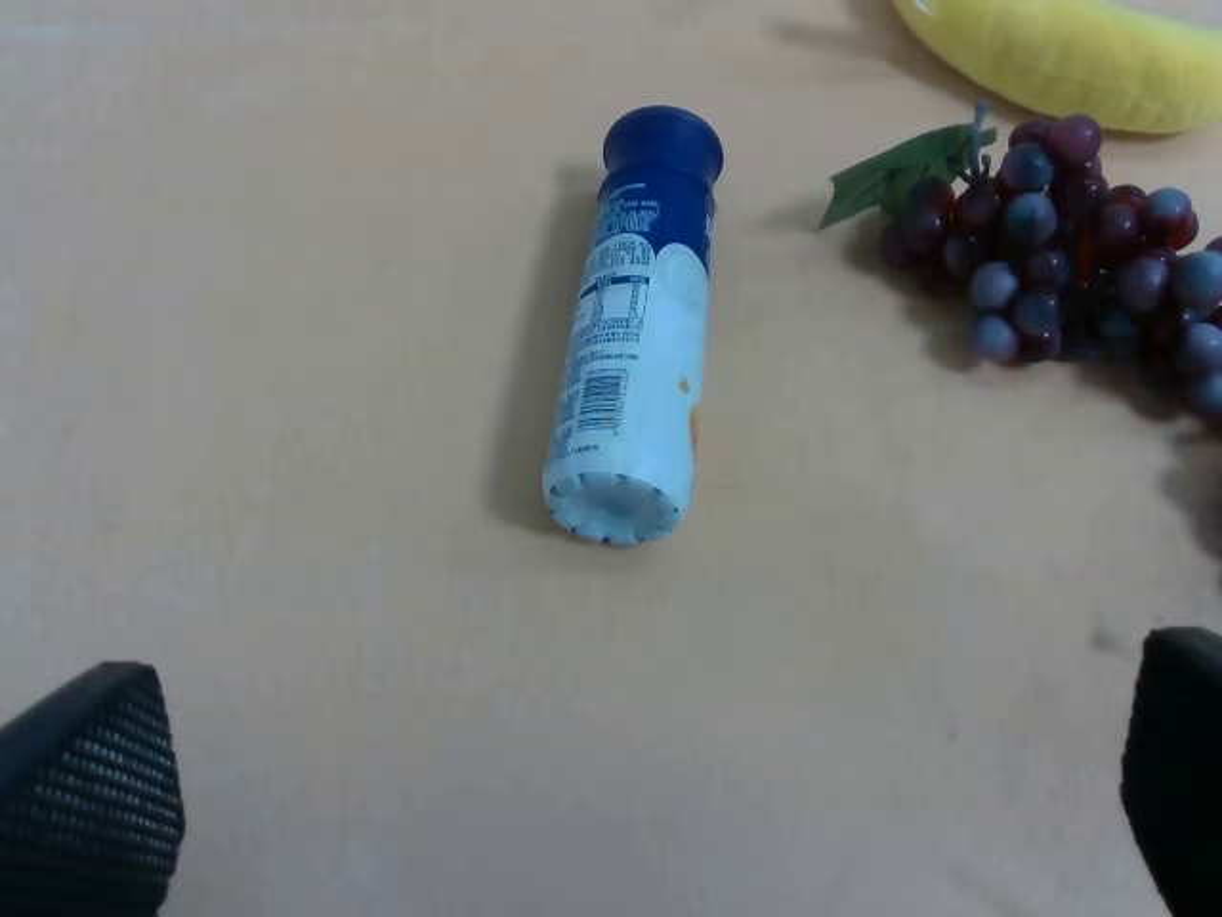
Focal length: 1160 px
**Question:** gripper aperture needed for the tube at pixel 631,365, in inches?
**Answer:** 1.9 in

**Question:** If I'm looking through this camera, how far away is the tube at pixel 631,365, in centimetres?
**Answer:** 38.6 cm

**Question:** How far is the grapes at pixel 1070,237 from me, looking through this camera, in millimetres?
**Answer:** 431 mm

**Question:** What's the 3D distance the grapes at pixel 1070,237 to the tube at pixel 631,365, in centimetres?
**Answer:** 17.5 cm

